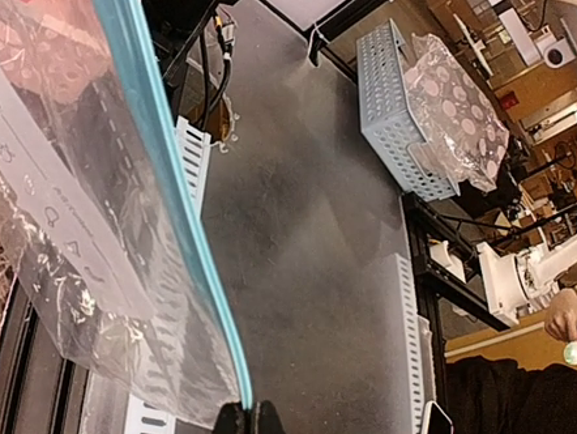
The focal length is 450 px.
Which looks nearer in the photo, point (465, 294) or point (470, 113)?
point (470, 113)

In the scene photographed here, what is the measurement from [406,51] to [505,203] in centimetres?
339.6

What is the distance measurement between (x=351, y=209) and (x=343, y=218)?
0.03 metres

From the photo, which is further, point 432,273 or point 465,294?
point 465,294

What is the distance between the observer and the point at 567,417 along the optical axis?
0.70 meters

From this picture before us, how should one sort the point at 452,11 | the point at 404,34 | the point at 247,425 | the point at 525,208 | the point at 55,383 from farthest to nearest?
the point at 452,11
the point at 525,208
the point at 404,34
the point at 55,383
the point at 247,425

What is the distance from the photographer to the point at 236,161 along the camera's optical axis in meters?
0.43

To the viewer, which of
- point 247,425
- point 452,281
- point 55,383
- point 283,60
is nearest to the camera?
point 247,425

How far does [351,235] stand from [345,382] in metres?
0.18

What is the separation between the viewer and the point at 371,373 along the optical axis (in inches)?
18.40

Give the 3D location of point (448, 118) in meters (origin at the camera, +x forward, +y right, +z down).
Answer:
(0.621, 0.237, -0.140)

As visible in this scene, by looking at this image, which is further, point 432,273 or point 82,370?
point 432,273

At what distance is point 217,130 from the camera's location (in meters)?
0.43

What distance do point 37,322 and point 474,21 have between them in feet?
15.76

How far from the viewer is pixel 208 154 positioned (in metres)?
0.40

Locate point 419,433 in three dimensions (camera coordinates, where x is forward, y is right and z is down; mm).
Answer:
(500, 167, 268)

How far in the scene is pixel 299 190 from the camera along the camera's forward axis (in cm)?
49.5

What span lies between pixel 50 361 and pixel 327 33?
62.4cm

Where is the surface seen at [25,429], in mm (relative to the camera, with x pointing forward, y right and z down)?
(203, -143, 124)

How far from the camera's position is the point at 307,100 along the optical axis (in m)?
0.59

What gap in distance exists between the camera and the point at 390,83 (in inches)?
25.13

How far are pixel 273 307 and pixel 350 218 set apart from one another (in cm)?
20.5

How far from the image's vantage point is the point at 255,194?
0.43 meters
